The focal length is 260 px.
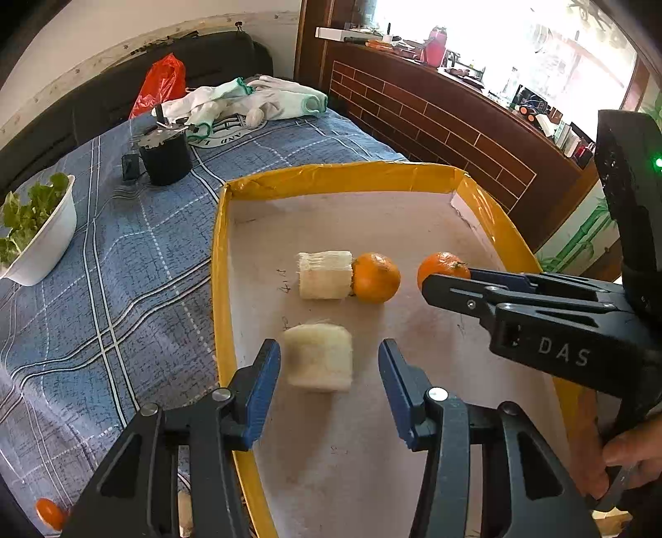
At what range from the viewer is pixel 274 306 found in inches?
6.50

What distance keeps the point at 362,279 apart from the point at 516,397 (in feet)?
0.507

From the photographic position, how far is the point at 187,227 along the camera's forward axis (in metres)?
0.197

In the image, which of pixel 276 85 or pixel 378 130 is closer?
pixel 276 85

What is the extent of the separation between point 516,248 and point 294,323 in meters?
0.194

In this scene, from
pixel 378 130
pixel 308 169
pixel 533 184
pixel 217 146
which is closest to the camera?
pixel 308 169

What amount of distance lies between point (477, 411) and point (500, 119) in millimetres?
771

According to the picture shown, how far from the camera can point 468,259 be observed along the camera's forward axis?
0.204 m

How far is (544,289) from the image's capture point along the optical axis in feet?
0.394

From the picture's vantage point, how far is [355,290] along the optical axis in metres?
0.158

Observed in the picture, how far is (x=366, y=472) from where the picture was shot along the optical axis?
0.382 ft

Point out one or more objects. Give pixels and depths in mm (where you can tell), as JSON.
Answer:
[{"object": "blue plaid tablecloth", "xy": [124, 265], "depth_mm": 166}, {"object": "small orange fruit", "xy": [50, 513]}, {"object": "black cup", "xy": [166, 155], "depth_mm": 202}, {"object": "red bag", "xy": [159, 83]}, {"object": "pale cut fruit chunk", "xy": [319, 362]}, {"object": "shallow tray", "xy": [219, 265], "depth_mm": 136}]

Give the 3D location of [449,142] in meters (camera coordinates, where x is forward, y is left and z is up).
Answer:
(0.659, -0.378, 0.428)

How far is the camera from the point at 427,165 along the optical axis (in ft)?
0.681

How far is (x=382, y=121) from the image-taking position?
2.662 ft

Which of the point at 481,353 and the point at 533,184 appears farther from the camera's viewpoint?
the point at 533,184

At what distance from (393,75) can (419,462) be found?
0.992 metres

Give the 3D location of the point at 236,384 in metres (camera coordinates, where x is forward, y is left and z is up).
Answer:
(0.081, 0.033, -0.038)
